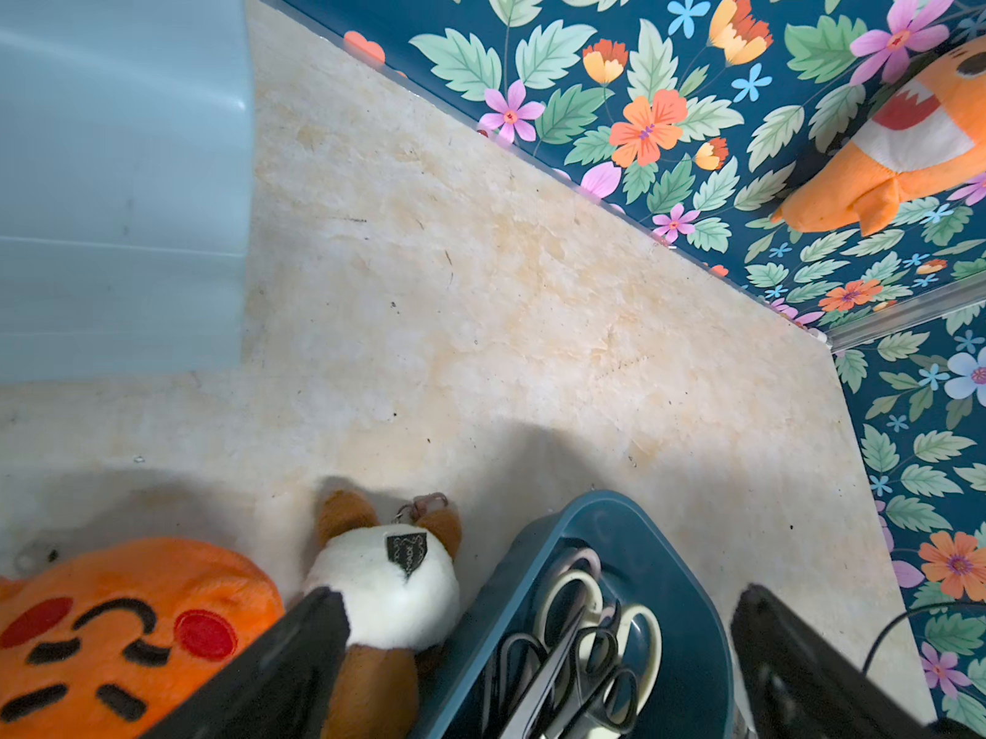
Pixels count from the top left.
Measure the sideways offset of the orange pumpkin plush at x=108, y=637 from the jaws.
With respect to the gripper tips, the lateral displacement of the orange pumpkin plush at x=108, y=637 is 5.2 in left.
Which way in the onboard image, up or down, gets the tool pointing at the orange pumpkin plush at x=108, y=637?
From the wrist cam's viewpoint, getting the tool on the orange pumpkin plush at x=108, y=637 means going down.
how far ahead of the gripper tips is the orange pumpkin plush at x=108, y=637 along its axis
The remaining forward travel before the fingers are even with the orange pumpkin plush at x=108, y=637 is 0.6 in.
